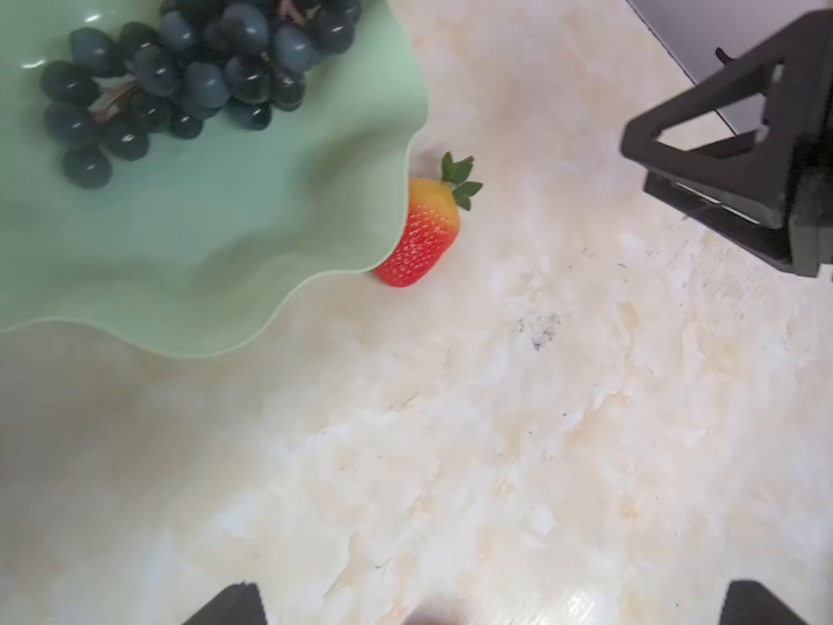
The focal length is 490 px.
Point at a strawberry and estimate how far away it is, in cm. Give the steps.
Location: (435, 198)
Opposite edges: (394, 286), (457, 161)
Apparent size = √((457 - 394)² + (286 - 161)²) = 140 px
True size ≈ 7.2 cm
Depth = focal length · true size / apparent size = 490 · 7.2 / 140 = 25.2 cm
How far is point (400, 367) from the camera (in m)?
0.259
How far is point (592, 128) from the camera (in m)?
0.354
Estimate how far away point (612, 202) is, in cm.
34.2
